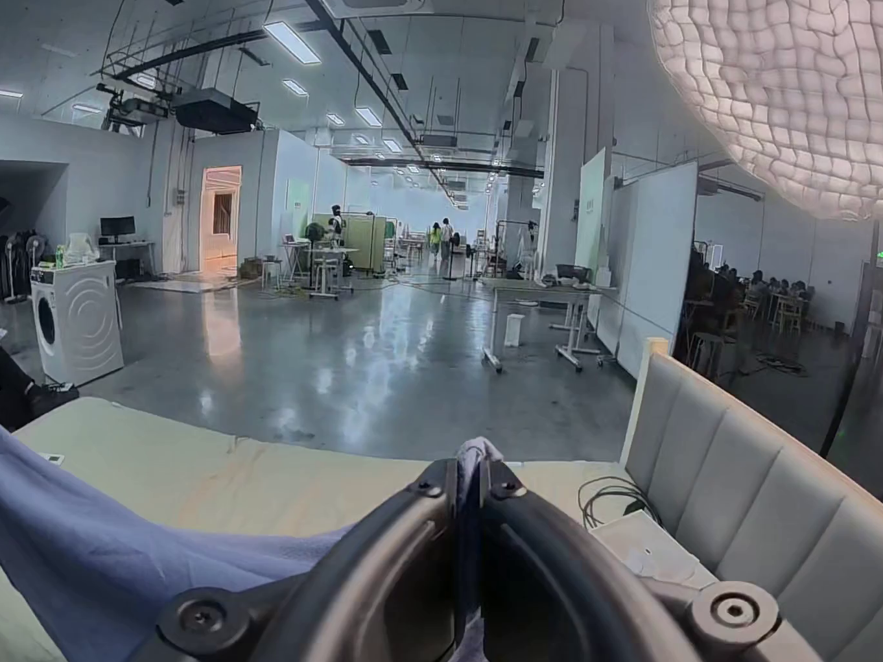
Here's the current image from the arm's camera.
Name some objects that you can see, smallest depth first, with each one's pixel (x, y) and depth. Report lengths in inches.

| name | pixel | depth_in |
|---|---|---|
| black cable | [613, 485] | 34.7 |
| white partition board | [651, 236] | 113.1 |
| ceiling air conditioner | [211, 110] | 197.3 |

